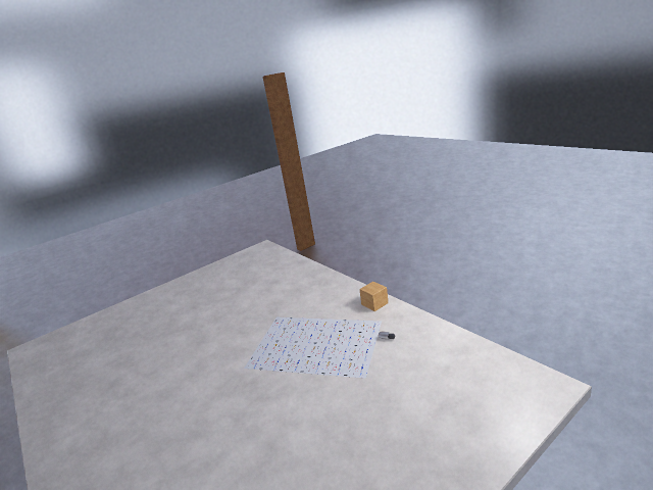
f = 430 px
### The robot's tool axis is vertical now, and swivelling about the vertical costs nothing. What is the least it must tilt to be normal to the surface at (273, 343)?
0 deg

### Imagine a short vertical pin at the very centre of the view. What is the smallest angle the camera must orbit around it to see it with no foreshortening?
24 deg

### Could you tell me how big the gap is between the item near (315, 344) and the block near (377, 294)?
0.040 m

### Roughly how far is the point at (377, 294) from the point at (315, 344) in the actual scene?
0.212 m

